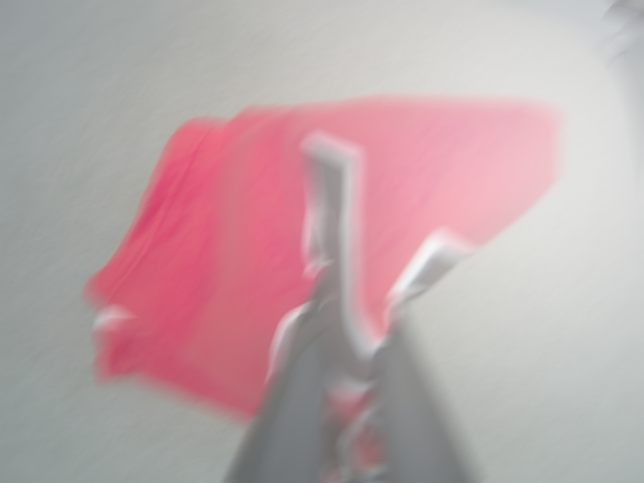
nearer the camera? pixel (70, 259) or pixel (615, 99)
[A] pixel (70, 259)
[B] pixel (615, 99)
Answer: [A] pixel (70, 259)
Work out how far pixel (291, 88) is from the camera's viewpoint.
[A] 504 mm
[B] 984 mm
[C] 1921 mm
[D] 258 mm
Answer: [D] 258 mm
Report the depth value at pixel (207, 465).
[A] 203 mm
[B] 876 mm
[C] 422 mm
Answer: [A] 203 mm
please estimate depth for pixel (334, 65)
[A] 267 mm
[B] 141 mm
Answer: [A] 267 mm
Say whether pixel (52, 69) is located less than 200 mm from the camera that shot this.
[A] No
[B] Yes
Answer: [A] No
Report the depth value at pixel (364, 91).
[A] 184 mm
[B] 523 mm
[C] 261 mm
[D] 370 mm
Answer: [C] 261 mm
